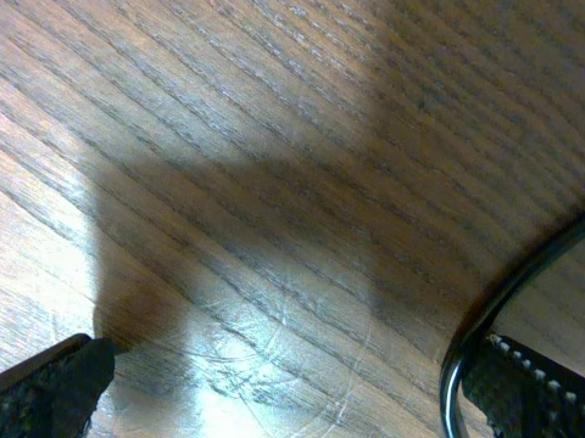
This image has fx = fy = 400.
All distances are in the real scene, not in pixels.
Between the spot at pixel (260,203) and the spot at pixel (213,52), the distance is 32 mm.
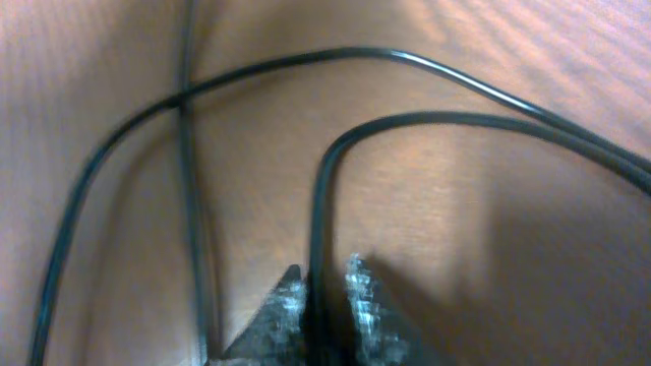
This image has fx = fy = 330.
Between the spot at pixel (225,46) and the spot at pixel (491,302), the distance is 153 mm.
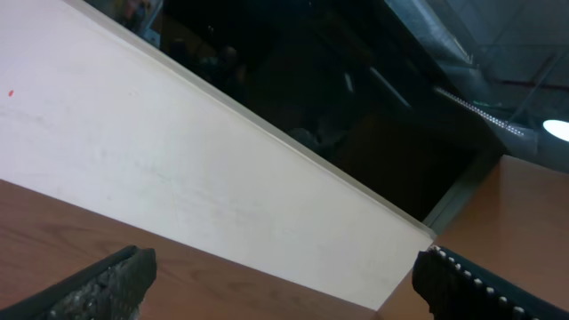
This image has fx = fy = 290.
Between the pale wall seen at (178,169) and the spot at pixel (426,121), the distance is 900 mm.
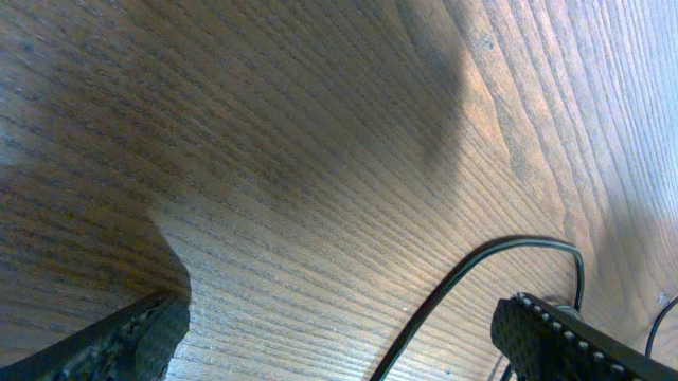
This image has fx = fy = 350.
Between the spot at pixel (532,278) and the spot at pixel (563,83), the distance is 117 mm.
